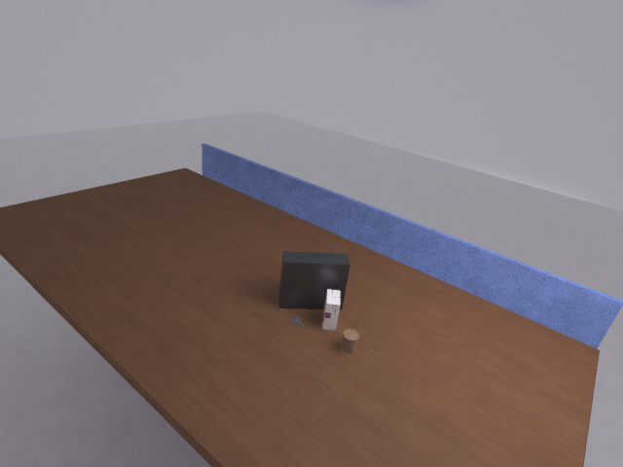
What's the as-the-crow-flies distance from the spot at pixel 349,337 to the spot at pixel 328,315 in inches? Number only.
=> 3.3
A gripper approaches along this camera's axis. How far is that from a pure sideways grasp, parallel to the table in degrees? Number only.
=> 27
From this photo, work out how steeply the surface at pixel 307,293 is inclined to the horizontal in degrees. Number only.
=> 90
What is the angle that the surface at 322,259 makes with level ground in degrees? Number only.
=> 2
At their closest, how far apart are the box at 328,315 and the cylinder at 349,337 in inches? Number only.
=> 1.7
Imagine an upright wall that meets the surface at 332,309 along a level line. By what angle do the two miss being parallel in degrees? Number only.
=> 0
